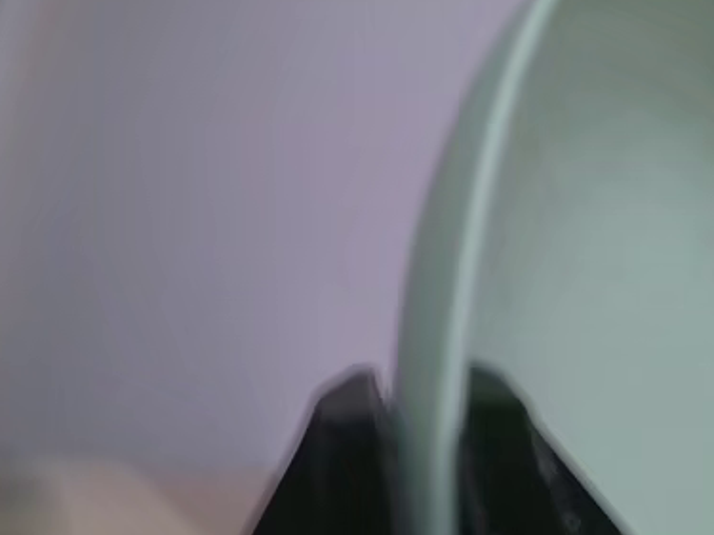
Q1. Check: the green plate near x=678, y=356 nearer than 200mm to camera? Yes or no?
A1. yes

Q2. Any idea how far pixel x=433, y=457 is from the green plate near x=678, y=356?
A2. 97mm

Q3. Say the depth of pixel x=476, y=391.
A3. 73mm

